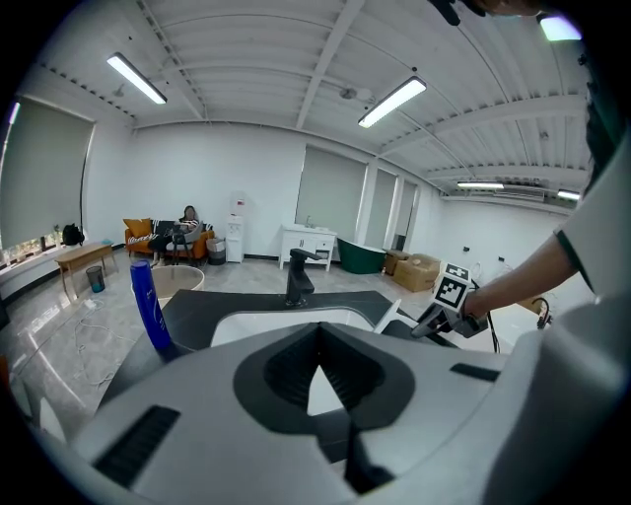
> From the camera, how far is the surface at column 198, row 302?
around 0.37 m
> What is the distance between the camera and the surface at column 280, row 145?
around 2.42 m
> What's the distance from my viewpoint to the surface at column 314, row 272?
around 2.68 m
> Let me know the depth of the surface at column 358, row 125.
around 2.13 m
> What depth would a depth sensor at the camera report for the surface at column 389, row 282?
around 2.72 m
> How far apart, point to point, are the surface at column 314, row 272 and the surface at column 358, row 125?
around 2.81 m
> What is the true 3D distance from the surface at column 280, row 145 to the surface at column 389, row 282?
around 3.40 m
> Distance of the surface at column 240, row 159 from the lens?
around 2.28 m
